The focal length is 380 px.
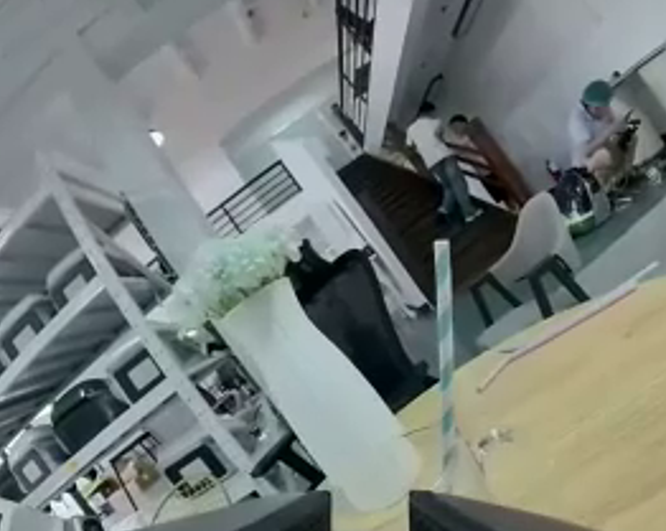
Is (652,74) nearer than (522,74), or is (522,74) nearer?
(652,74)

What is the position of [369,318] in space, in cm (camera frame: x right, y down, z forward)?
(12.4, 18.0, 128.5)

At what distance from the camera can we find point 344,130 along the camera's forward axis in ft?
24.607

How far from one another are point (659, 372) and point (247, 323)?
35.5 centimetres

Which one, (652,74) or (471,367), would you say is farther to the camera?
(652,74)

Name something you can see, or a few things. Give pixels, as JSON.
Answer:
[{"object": "straw", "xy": [443, 349]}]

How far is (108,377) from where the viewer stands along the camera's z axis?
4.452ft

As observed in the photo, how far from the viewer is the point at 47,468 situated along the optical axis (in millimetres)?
1354

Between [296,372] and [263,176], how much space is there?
745.1 cm

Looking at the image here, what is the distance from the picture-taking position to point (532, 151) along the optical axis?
456.1 cm

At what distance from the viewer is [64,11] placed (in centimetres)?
165.7

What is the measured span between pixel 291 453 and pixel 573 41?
4.152m

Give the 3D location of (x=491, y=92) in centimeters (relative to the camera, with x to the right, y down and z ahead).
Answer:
(202.1, -229.3, 461.2)

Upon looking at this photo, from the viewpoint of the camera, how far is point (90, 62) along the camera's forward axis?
5.953 ft

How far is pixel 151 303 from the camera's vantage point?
1732mm

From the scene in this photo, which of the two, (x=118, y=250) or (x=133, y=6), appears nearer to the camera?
(x=118, y=250)

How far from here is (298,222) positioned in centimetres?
713.3

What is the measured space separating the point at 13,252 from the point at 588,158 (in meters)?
3.346
